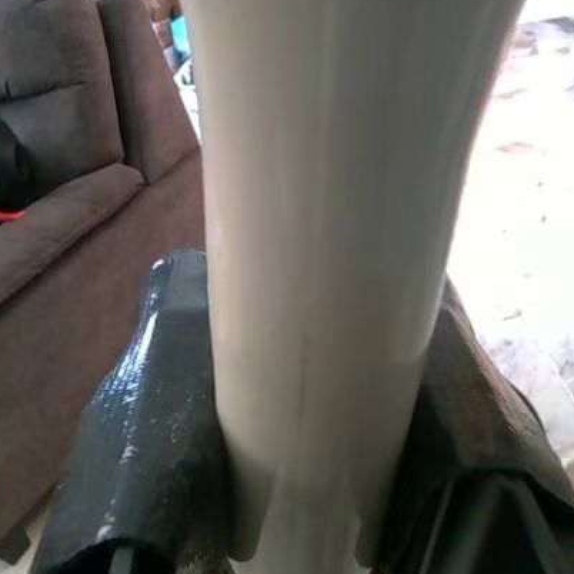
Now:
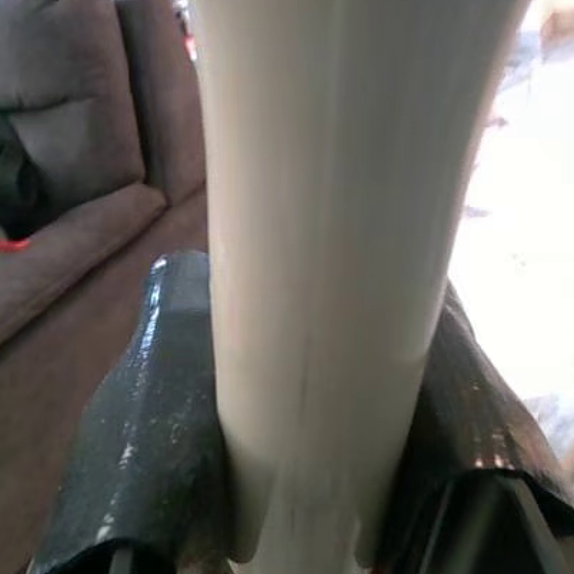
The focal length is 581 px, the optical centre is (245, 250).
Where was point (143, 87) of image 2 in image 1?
[122, 77]
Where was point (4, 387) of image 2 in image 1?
[10, 339]
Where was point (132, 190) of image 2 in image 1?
[114, 168]
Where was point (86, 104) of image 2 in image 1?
[74, 91]
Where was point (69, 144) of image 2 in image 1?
[58, 126]
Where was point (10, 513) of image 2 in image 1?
[15, 458]
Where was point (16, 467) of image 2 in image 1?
[20, 414]
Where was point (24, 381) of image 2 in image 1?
[28, 334]
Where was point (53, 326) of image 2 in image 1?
[52, 284]
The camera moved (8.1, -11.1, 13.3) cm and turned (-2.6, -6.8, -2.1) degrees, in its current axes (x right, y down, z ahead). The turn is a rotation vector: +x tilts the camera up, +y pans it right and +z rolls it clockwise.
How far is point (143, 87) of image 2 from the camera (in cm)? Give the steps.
In image 1: (122, 77)
Lens distortion: small
Without the rotation = (122, 77) rotated by (2.6, 6.8, 2.1) degrees = (198, 48)
Disparity in x = 198 - 143 = 55 px
Pixels from centre = 198 - 245 = -47 px
Depth = (focal length * move right - pixels from centre * move ahead) / disparity = (581 * 8.1 - (-47) * 13.3) / 55 = (4706.1 - (-625.1)) / 55 = 5331.2 / 55 = 96.9 cm
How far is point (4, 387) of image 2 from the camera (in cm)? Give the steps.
In image 1: (10, 339)
Lens distortion: small
Without the rotation = (10, 339) rotated by (2.6, 6.8, 2.1) degrees = (85, 302)
Disparity in y = 302 - 387 = -85 px
Pixels from centre = 302 - 250 = 52 px
Depth = (focal length * move down - pixels from centre * move ahead) / disparity = (581 * (-11.1) - 52 * 13.3) / (-85) = (-6449.1 - 691.6) / (-85) = -7140.7 / (-85) = 84.0 cm
